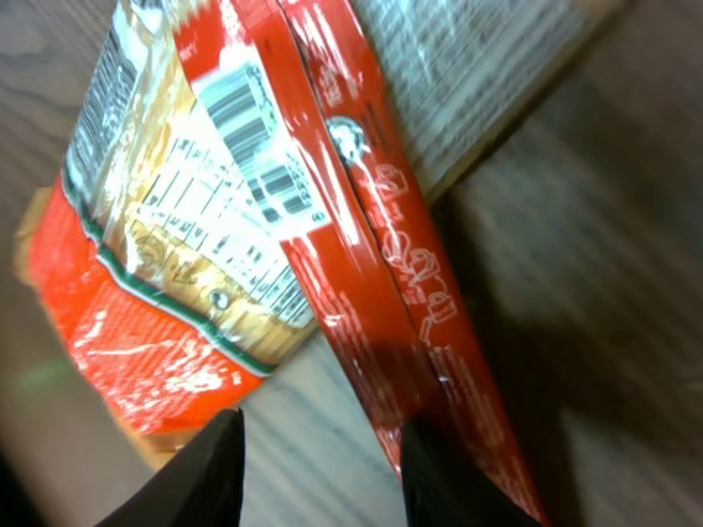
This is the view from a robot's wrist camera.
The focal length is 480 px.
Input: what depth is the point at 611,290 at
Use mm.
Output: 93
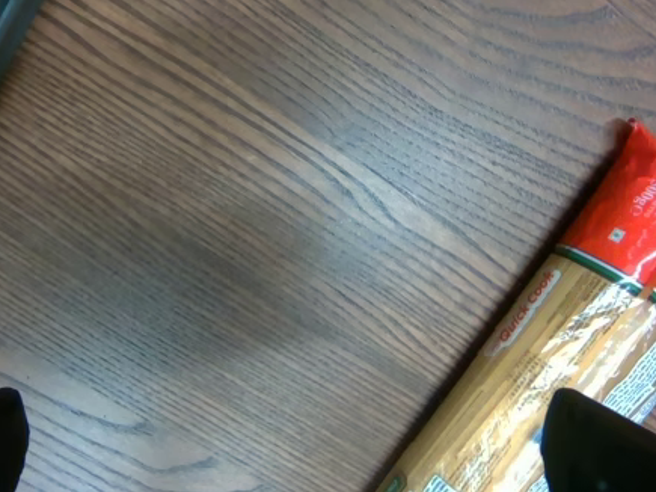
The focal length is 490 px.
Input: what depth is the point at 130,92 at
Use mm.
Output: 211
